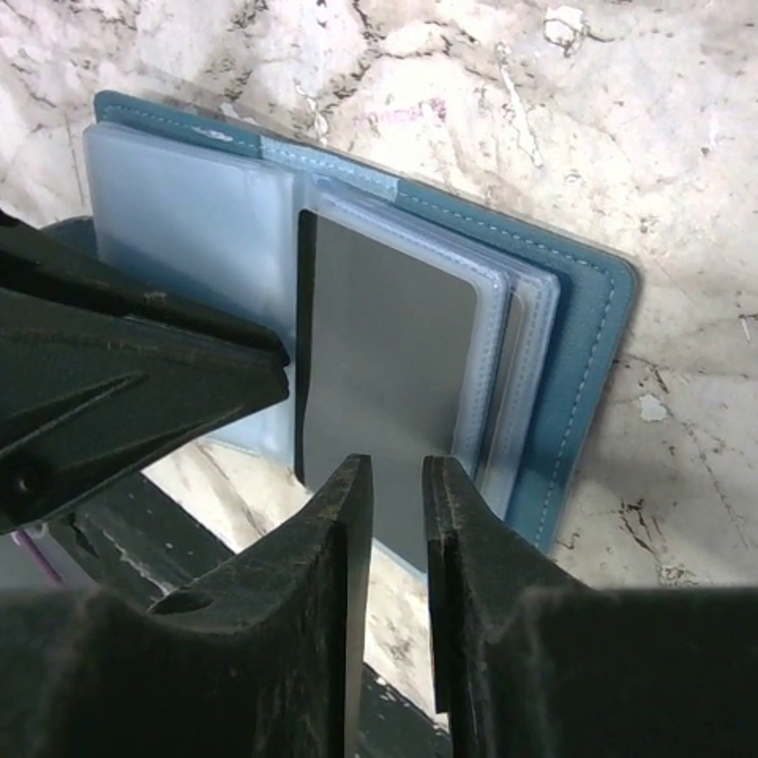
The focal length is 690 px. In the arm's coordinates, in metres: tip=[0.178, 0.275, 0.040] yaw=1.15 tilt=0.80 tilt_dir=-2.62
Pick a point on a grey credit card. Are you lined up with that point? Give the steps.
Grey credit card: pixel (386, 311)
Going straight down, the gripper lands at: (446, 438)
Error right in the picture ≈ -0.018 m
Error up in the picture ≈ 0.027 m
Picture right, in the arm's axes = (cos(yaw), sin(yaw)) = (cos(1.15), sin(1.15)) = (0.408, 0.913)
Picture up, in the arm's axes = (-sin(yaw), cos(yaw)) = (-0.913, 0.408)
Move = error right × picture right + error up × picture up = -0.018 × (0.408, 0.913) + 0.027 × (-0.913, 0.408) = (-0.032, -0.005) m
New position = tip + move = (0.178, 0.275) + (-0.032, -0.005) = (0.146, 0.270) m
Distance to move = √((-0.032)² + (-0.005)²) = 0.032 m
Lined up (within 0.02 m)? 0.032 ≥ 0.02, so no
